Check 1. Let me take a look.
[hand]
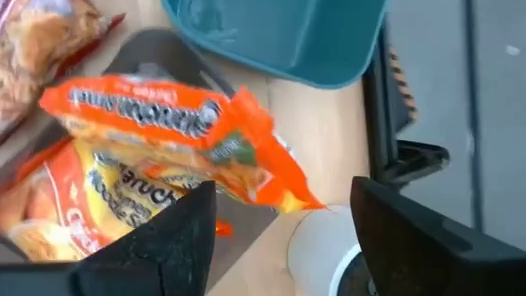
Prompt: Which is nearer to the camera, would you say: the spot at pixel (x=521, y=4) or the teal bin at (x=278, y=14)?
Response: teal bin at (x=278, y=14)

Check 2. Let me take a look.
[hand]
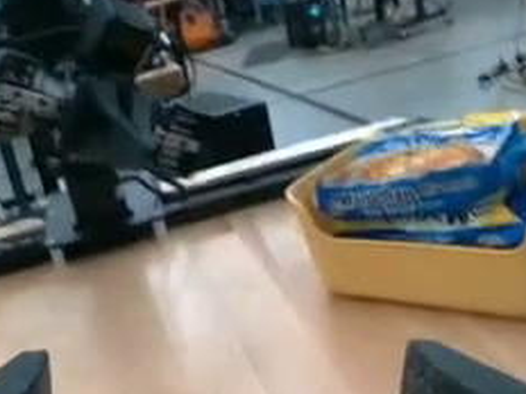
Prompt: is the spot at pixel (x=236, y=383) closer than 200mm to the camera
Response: nope

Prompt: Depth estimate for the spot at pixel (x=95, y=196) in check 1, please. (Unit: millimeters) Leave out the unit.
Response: 186

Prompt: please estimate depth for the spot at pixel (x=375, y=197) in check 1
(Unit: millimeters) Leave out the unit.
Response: 89

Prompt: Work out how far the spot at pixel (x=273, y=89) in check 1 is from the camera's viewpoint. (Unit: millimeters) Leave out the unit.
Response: 287

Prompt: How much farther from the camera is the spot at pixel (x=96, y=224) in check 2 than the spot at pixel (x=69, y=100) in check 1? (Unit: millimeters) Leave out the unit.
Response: 577

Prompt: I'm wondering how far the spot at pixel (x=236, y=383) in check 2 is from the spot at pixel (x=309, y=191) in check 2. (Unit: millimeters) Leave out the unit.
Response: 162

